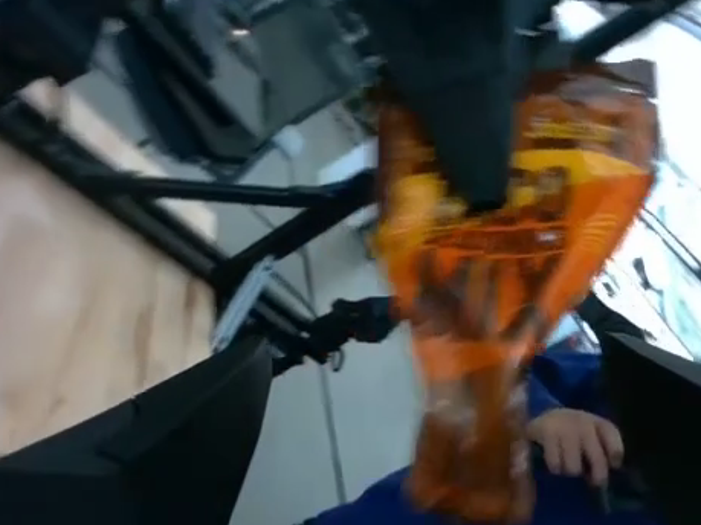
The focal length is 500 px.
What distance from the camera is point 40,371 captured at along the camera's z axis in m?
0.457

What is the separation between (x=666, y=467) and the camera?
0.265ft

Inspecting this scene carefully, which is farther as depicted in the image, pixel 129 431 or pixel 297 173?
pixel 297 173

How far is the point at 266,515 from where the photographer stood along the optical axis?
6.177ft

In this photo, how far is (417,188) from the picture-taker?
124 mm

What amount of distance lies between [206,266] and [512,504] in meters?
0.687

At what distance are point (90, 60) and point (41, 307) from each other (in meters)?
0.257

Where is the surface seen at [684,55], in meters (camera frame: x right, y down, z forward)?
(2.416, -1.500, 3.370)

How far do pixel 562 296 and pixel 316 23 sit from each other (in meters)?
2.123

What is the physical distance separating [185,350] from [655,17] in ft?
2.307

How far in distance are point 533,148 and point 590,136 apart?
1.4cm

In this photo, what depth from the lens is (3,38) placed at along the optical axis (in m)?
0.507

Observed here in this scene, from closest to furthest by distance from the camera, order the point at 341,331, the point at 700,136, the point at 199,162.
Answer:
the point at 341,331
the point at 199,162
the point at 700,136

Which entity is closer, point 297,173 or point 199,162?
point 199,162

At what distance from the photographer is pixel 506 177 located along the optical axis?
0.381 ft

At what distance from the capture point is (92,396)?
0.488 metres

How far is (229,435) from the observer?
0.291 feet

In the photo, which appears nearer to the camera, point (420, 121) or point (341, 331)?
point (420, 121)

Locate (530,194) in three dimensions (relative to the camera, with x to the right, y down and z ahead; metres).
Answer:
(0.044, -0.017, 0.118)

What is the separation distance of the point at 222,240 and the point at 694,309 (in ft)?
12.465

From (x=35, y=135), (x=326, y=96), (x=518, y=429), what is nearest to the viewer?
(x=518, y=429)

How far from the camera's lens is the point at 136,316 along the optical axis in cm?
59.7

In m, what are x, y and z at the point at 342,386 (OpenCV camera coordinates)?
(-0.041, 0.749, 2.983)
